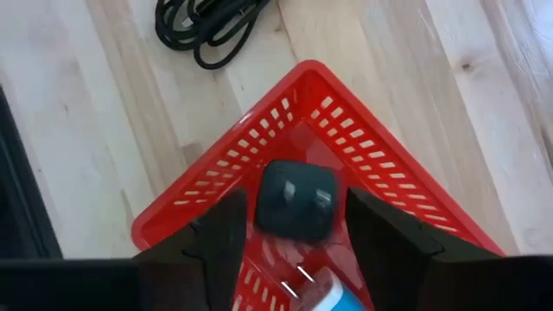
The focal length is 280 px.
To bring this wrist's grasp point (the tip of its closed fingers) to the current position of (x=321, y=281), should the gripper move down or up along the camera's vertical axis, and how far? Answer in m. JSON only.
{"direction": "down", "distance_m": 0.052}

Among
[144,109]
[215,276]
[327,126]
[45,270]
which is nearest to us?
[45,270]

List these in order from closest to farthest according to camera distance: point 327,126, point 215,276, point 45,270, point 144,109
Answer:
point 45,270 → point 215,276 → point 327,126 → point 144,109

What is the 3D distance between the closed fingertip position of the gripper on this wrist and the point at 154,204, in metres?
0.064

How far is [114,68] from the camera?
18.0 cm

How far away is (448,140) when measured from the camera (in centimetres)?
17.6

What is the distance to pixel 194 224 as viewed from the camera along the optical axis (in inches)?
2.92

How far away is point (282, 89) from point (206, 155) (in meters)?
0.042

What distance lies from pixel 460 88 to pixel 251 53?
0.133 metres

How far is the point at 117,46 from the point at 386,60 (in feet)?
0.564

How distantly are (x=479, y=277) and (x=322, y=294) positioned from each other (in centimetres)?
11.1

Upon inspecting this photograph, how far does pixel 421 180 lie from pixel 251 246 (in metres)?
0.105

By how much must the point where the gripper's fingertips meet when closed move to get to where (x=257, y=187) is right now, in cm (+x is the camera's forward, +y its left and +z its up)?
(6.6, 2.2, -0.1)

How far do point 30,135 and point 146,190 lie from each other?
0.084 meters

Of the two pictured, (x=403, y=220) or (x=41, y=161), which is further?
(x=41, y=161)

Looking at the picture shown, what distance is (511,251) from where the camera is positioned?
177mm

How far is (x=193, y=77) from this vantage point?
0.589ft

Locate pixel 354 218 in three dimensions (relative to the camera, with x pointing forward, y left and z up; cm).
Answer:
(9.8, -2.8, -2.2)

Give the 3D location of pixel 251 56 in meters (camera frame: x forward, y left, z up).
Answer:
(0.178, 0.015, 0.062)

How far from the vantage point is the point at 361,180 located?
6.79 inches

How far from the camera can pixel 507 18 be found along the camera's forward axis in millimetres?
174

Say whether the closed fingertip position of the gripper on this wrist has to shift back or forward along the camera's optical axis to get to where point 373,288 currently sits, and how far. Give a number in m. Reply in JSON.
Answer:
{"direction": "back", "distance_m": 0.023}

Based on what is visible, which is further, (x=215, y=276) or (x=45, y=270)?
(x=215, y=276)

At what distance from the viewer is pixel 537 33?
0.568 ft

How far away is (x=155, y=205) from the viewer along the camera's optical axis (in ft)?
0.400

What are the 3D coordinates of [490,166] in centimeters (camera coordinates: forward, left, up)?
(17.5, -13.5, -0.7)
